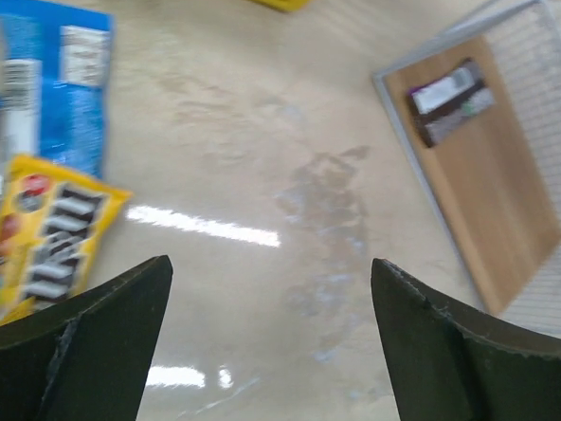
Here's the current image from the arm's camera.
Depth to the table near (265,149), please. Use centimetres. ~31.2 centimetres.
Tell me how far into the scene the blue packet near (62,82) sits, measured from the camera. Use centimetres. ~23.1 centimetres.
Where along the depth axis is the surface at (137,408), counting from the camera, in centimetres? ~12.0 centimetres.
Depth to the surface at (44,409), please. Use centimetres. ~7.4 centimetres.
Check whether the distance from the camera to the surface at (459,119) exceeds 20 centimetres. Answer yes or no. Yes.
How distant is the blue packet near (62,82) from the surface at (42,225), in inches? ~3.5 inches.
